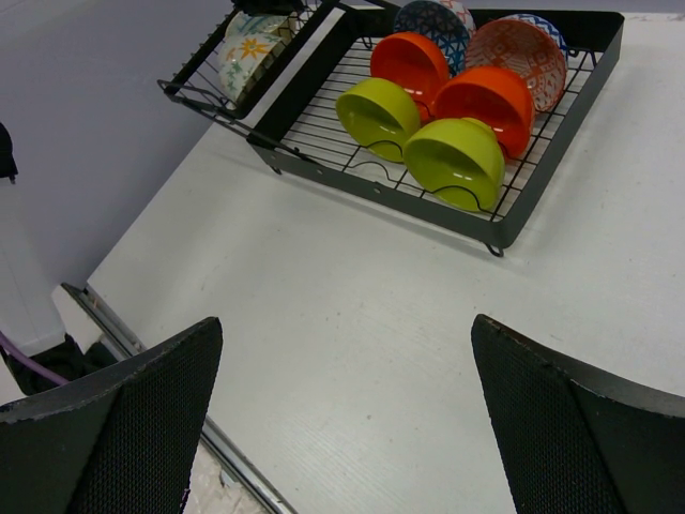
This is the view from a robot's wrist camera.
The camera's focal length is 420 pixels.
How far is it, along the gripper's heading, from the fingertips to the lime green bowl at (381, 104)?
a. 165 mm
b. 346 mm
b.
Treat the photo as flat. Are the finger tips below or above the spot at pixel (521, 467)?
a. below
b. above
b.
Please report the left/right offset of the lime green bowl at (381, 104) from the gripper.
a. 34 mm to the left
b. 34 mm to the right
b.
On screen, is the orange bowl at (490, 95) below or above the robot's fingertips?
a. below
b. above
b.
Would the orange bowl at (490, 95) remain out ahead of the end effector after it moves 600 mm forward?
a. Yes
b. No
b.
